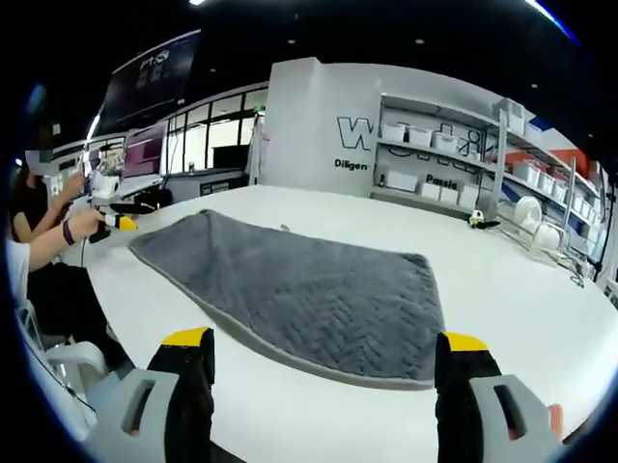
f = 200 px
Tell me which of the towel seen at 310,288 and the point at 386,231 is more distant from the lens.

point at 386,231

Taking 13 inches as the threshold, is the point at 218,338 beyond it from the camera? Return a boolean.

false

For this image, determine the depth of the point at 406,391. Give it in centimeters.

15.4

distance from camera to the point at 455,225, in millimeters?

832

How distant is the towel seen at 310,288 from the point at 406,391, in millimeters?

199

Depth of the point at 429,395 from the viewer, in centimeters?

14.3

